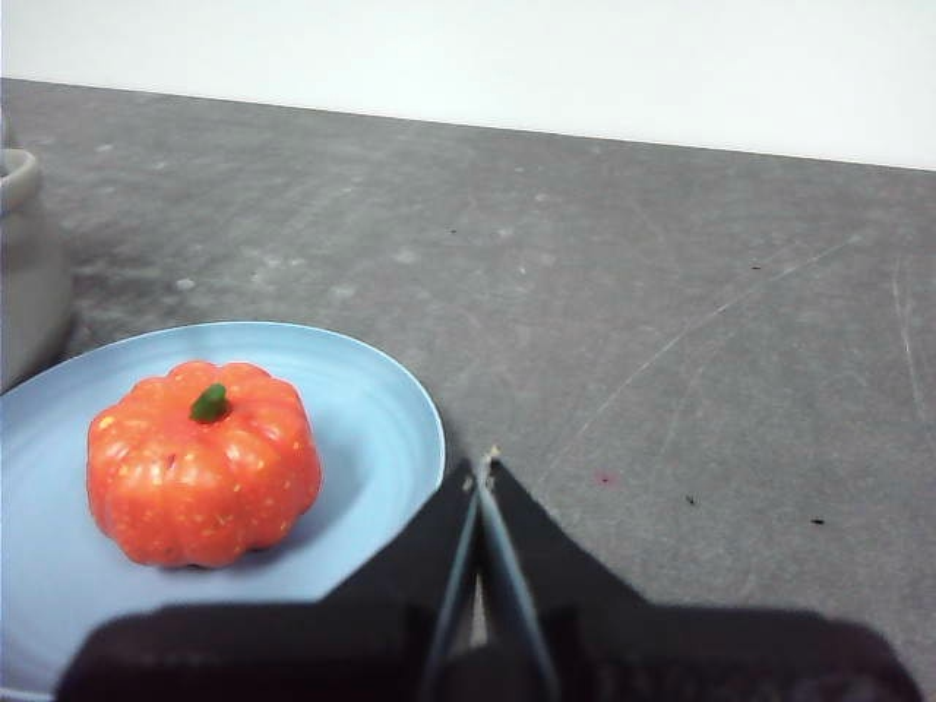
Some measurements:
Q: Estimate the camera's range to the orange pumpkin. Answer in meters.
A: 0.218
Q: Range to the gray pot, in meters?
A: 0.296
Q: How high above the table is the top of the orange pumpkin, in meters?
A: 0.064
